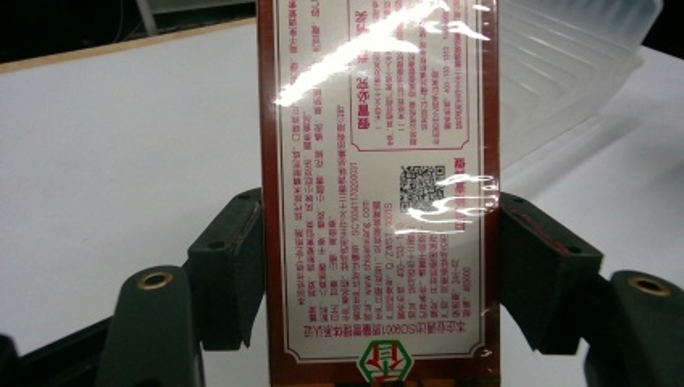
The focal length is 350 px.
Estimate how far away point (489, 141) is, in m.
0.079
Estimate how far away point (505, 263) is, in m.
0.079
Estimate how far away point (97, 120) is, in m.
0.280
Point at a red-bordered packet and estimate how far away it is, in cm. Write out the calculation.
Location: (378, 70)
Opposite edges: (264, 193), (498, 192)
Apparent size = √((498 - 264)² + (193 - 192)²) = 234 px
Actual size ≈ 5.3 cm
Distance = focal length · actual size / apparent size = 350 · 5.3 / 234 = 7.9 cm
